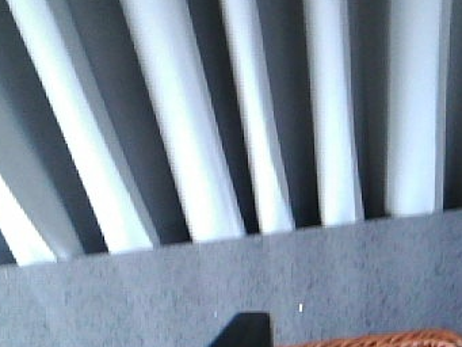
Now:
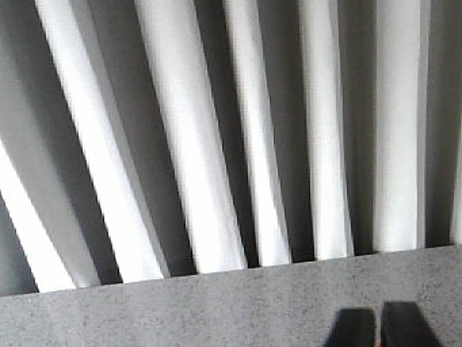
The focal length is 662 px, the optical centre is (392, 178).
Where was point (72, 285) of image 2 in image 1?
[51, 255]
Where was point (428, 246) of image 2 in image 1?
[447, 207]
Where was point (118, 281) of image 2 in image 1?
[102, 249]
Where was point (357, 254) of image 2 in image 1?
[367, 218]
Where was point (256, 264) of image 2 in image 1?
[255, 230]
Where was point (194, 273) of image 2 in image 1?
[186, 240]
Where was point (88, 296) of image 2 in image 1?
[70, 269]
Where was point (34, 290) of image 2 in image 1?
[10, 261]
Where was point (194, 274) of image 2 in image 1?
[186, 242]
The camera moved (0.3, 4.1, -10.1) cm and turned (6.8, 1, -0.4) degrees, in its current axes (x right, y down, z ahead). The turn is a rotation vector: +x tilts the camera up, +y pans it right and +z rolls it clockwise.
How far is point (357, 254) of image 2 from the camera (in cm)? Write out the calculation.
Same point in image 1: (367, 218)
Lens distortion: small
Corrected for the turn = (367, 218) rotated by (-6.8, -1, 0.4) degrees = (354, 298)
Parallax in y = 298 - 254 = 44 px
Pixels from centre = 298 - 178 = 120 px
Depth = (focal length * move down - pixels from centre * move ahead) / parallax = (662 * 4.1 - 120 * (-10.1)) / 44 = (2714.2 - (-1212)) / 44 = 3926.2 / 44 = 89.2 cm
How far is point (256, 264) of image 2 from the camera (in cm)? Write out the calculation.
Same point in image 1: (255, 230)
Lens distortion: small
Corrected for the turn = (255, 230) rotated by (-6.8, -1, 0.4) degrees = (240, 310)
Parallax in y = 310 - 264 = 46 px
Pixels from centre = 310 - 178 = 132 px
Depth = (focal length * move down - pixels from centre * move ahead) / parallax = (662 * 4.1 - 132 * (-10.1)) / 46 = (2714.2 - (-1333.2)) / 46 = 4047.4 / 46 = 88.0 cm
